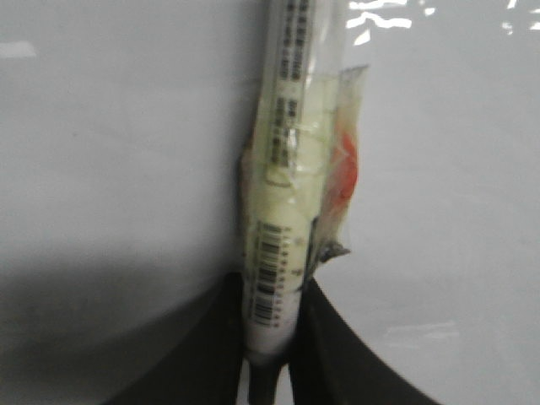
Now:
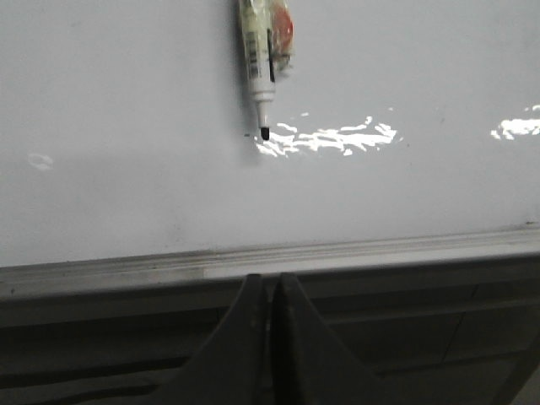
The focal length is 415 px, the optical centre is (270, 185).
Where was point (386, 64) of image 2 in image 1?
[526, 256]
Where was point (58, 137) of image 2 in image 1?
out of view
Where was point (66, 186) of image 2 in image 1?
out of view
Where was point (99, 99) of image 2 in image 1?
out of view
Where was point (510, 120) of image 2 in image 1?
out of view
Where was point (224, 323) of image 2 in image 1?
on the gripper
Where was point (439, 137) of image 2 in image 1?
out of view
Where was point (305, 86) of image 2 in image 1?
[362, 303]
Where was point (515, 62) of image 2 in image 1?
out of view
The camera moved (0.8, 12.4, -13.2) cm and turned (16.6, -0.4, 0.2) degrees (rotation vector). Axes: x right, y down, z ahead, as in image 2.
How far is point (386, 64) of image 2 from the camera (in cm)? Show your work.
In image 1: (526, 256)
Lens distortion: small
With the camera's turn undone = (526, 256) rotated by (-16.6, 0.4, -0.2) degrees = (556, 390)
Disparity in y = 390 − 64 = 326 px
Pixels from centre = 390 − 185 = 205 px
Depth = (focal length × move down − pixels from centre × move ahead) ÷ disparity = (415 × 12.4 − 205 × (-13.2)) ÷ 326 = (5146 − (-2706)) ÷ 326 = 7852 ÷ 326 = 24.1 cm
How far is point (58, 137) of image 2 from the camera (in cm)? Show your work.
In image 1: out of view, so can't triangulate
Estimated depth ≈ 22.6 cm
